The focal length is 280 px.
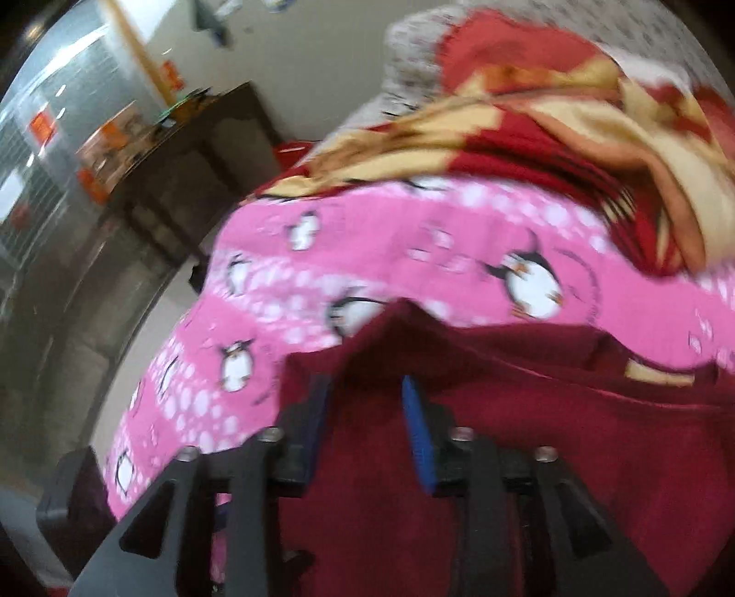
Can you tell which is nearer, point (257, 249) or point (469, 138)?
point (469, 138)

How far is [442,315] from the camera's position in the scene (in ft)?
0.52

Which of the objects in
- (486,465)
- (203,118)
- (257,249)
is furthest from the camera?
(203,118)

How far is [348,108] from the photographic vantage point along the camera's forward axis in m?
1.07

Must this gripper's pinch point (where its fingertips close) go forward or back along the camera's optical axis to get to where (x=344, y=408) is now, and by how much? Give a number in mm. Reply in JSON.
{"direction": "forward", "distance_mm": 21}

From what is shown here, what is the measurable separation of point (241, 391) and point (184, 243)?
1269 millimetres

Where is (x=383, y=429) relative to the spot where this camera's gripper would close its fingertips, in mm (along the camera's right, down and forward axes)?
(7, 29, 15)

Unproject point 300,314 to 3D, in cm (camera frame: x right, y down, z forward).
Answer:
(-5.4, 0.5, 22.0)

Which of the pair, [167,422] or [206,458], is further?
[167,422]

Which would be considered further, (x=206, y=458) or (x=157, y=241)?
(x=157, y=241)

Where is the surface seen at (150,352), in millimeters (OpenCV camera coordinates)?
(-1352, 268, 1366)

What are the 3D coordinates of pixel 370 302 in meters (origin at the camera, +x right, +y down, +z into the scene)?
(0.001, -0.004, 0.183)

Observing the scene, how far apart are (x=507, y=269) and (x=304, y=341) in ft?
0.49

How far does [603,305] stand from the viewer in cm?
11.5

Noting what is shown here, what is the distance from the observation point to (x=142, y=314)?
165.2cm

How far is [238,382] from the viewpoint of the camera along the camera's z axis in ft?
0.68

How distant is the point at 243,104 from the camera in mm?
1130

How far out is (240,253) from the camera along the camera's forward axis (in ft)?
0.98

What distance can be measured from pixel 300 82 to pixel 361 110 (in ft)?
2.28

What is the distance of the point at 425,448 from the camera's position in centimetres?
7.7

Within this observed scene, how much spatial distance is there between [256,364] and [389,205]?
6.47 inches

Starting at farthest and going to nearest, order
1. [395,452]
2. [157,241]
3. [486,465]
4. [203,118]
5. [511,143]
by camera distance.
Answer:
[157,241]
[203,118]
[511,143]
[395,452]
[486,465]

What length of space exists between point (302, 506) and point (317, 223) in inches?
8.40

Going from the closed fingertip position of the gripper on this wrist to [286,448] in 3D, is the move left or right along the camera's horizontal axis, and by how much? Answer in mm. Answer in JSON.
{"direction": "left", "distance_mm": 25}

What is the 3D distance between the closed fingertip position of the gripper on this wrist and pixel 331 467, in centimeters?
5.5

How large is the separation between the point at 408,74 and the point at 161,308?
6.372 feet

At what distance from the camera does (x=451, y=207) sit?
18.3 centimetres
